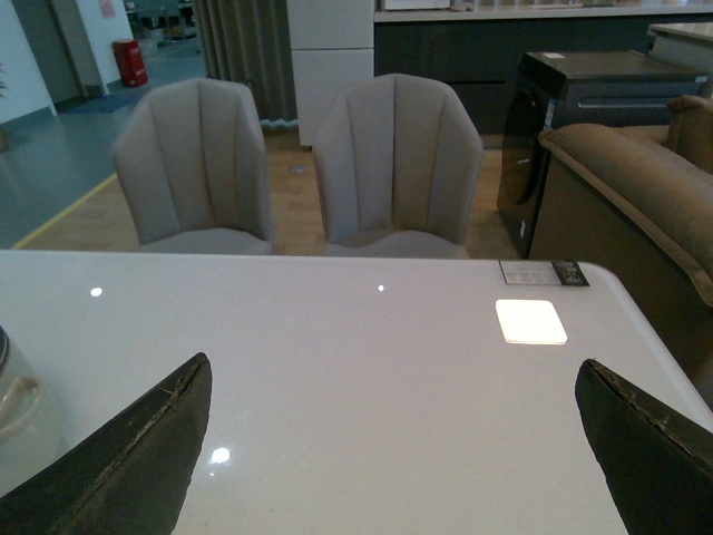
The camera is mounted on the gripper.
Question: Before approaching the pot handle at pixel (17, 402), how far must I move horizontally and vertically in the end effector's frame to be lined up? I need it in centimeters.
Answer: left by 30.7, down by 22.3

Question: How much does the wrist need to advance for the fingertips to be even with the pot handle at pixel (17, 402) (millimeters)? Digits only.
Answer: 200

